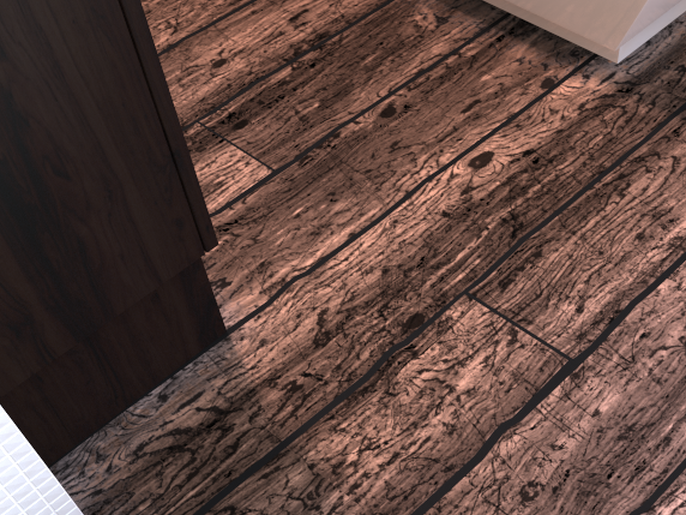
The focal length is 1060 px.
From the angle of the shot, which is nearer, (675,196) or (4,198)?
(4,198)

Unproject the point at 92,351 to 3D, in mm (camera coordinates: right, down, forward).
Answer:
(-321, 120, 1410)

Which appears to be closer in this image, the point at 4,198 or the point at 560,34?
the point at 4,198

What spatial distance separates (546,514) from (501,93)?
834mm

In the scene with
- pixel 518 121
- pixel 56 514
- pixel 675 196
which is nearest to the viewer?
pixel 56 514

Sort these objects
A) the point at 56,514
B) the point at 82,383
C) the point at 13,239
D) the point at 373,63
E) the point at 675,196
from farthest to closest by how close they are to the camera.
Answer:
the point at 373,63, the point at 675,196, the point at 82,383, the point at 13,239, the point at 56,514

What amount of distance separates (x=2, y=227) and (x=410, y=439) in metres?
0.62

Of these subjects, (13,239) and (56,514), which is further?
(13,239)

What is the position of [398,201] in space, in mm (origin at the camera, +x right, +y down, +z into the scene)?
(93, -94, 1761)

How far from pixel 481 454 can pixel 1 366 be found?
62 cm

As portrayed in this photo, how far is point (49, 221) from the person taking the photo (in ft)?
3.91

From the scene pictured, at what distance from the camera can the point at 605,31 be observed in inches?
71.1

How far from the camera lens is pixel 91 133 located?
3.80 ft

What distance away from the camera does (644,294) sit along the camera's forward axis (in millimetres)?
1588

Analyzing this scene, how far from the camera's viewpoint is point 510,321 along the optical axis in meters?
1.58

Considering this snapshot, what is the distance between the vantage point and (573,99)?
1.89m

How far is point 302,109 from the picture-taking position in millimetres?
1933

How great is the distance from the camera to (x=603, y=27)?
1798mm

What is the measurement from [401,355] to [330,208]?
1.06 ft

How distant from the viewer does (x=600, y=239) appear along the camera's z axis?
1.67 m

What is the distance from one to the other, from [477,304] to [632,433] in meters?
0.31

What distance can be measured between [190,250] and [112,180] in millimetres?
206

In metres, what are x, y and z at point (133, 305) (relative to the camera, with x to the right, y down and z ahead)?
(-0.27, 0.06, 1.41)
